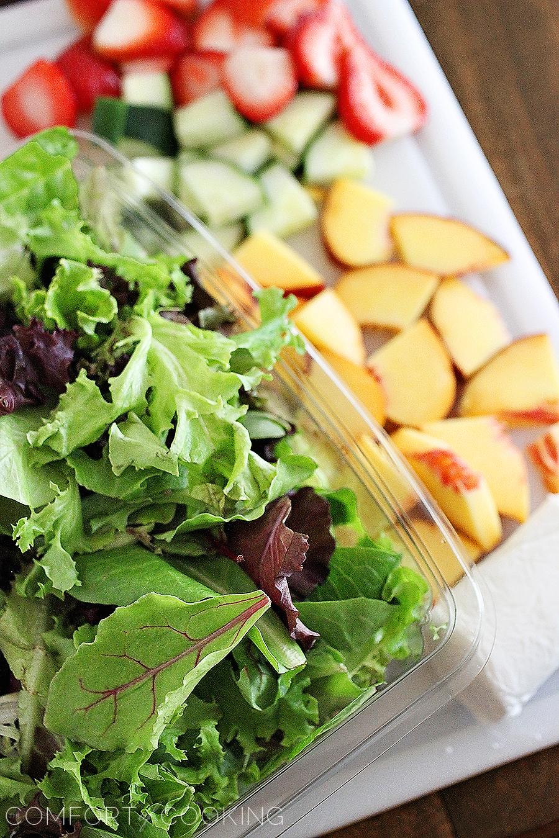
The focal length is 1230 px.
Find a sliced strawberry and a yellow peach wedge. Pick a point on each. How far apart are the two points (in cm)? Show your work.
Sliced strawberry: at (377, 98), depth ≈ 48.6 cm
Yellow peach wedge: at (443, 244), depth ≈ 47.7 cm
Difference in the image plane ≈ 6.4 cm
Depth difference = 48.6 - 47.7 = 0.9 cm
Distance = sqrt(difference in the image plane^2 + depth difference^2) = sqrt(6.4^2 + 0.9^2) = 6.5 cm
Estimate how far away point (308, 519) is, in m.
0.388
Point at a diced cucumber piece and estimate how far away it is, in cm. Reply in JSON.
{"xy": [218, 191], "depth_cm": 47.8}
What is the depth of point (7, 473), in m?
0.367
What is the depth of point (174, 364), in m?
0.386
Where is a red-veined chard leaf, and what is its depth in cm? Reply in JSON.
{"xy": [144, 668], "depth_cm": 35.8}
